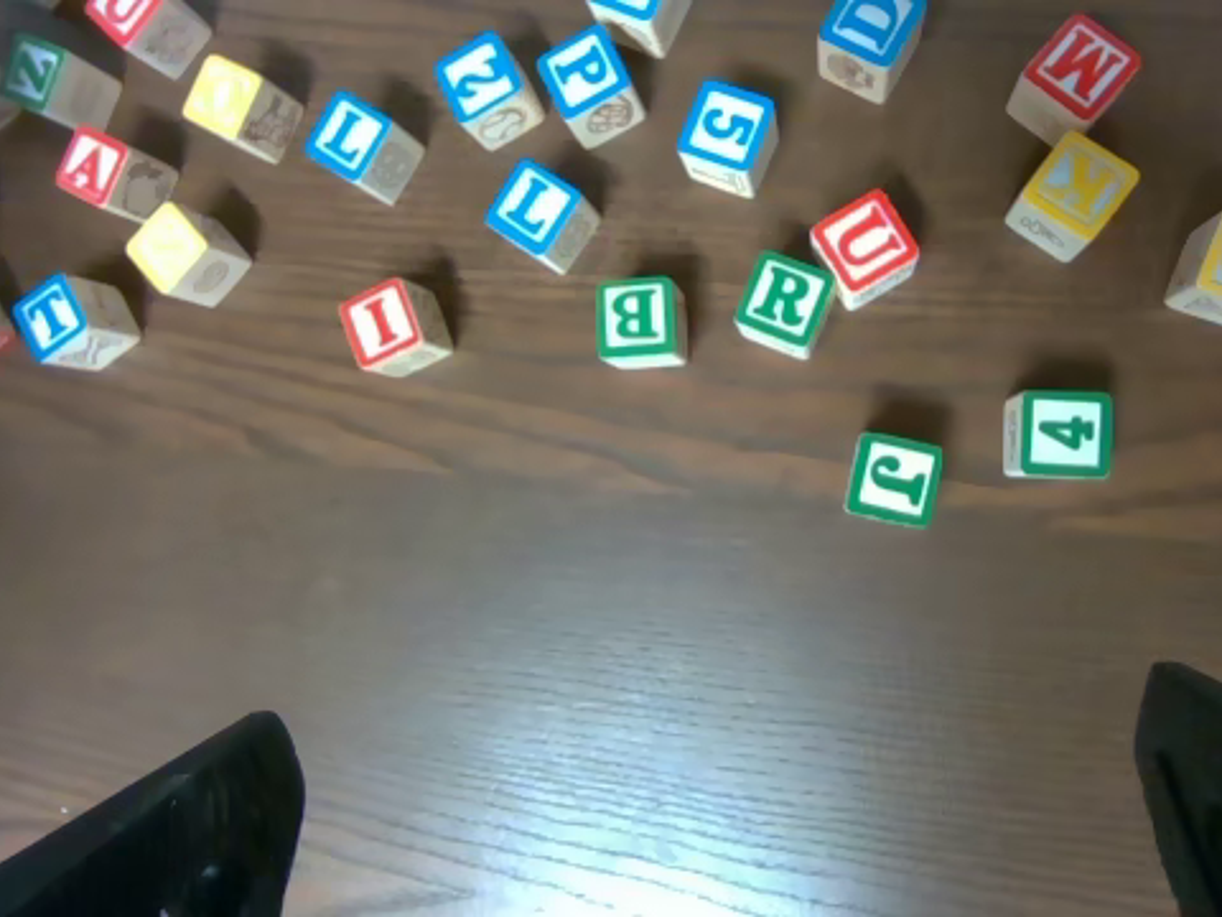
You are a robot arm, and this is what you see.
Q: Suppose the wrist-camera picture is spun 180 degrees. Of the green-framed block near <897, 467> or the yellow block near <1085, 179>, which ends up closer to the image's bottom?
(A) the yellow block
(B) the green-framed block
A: A
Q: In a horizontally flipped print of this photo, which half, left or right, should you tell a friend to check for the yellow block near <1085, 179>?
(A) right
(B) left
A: B
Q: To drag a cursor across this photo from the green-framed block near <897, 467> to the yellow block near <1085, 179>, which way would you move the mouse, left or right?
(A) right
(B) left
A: A
